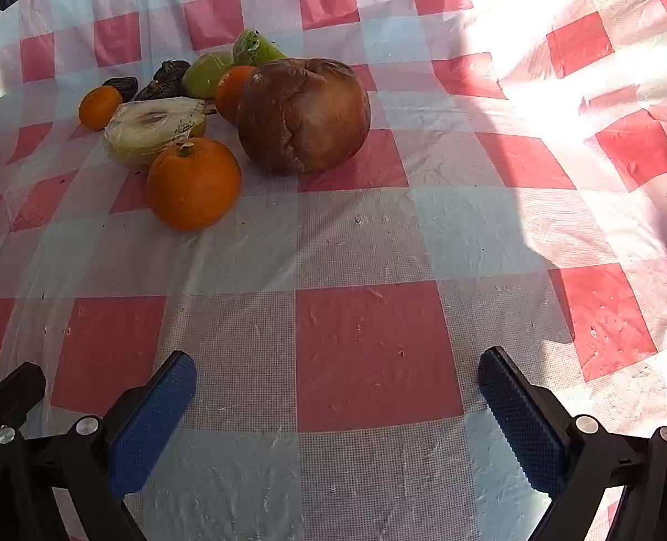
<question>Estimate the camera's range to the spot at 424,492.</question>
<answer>approximately 3.5 in</answer>
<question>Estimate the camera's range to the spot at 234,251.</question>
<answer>approximately 5.7 in</answer>
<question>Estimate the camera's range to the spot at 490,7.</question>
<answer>approximately 8.4 in</answer>
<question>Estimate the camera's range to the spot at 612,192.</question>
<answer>approximately 6.5 in</answer>
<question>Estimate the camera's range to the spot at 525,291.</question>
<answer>approximately 5.1 in</answer>
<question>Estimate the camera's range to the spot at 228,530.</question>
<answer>approximately 3.2 in</answer>
